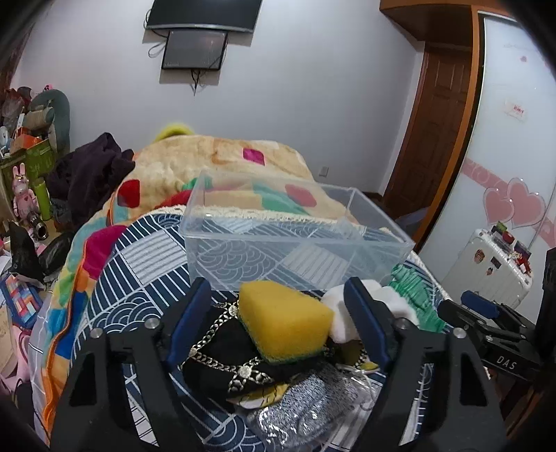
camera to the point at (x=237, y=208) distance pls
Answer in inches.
14.3 in
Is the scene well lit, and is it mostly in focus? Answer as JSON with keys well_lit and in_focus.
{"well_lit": true, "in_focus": true}
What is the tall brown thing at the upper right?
It is a brown wooden door in its frame.
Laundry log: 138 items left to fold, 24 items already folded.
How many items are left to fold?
There are 138 items left to fold.
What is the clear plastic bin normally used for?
It is normally used for storing and carrying things.
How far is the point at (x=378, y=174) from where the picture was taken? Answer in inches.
85.4 in
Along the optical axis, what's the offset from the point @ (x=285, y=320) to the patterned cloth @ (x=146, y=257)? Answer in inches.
4.6 in
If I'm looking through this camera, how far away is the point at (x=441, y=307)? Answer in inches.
5.4 in
